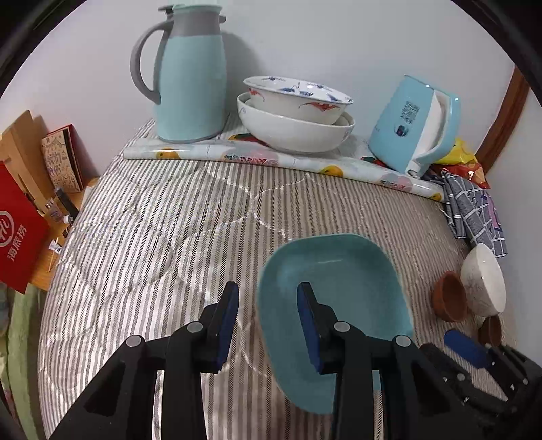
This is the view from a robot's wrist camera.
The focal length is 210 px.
The surface at (324,109) is how far from the striped quilted bedspread @ (176,210)?
(A) 445 mm (B) 233 mm

B

For my depth test, please say which of the electric kettle @ (413,125) and the teal thermos jug @ (190,78) is the farther object.
(A) the teal thermos jug (B) the electric kettle

B

quick q: the striped quilted bedspread @ (176,210) farther from cam than the surface at (298,396)?
(A) No (B) Yes

B

From the camera's point of view, which is nearer: the surface at (322,262) or the surface at (255,73)?
(A) the surface at (322,262) (B) the surface at (255,73)

A

hey which is further back, the surface at (217,246) or the surface at (221,171)
(A) the surface at (221,171) (B) the surface at (217,246)

A

Report the depth value at the surface at (324,109).
(A) 118 mm (B) 236 mm

B

What's the depth of the surface at (148,284) in this frame?
(A) 62 mm (B) 36 mm (C) 177 mm (D) 105 mm

C

Distance between the teal thermos jug @ (190,78) and the electric kettle @ (413,125) please
(A) 378 mm (B) 1478 mm (C) 2925 mm (D) 747 mm

A

